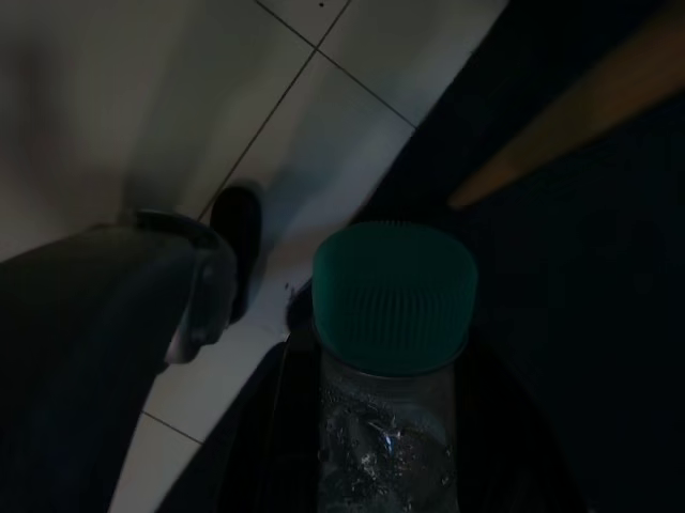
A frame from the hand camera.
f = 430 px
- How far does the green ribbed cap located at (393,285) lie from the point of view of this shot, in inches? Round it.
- ~3 inches
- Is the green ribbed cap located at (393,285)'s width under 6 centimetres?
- Yes
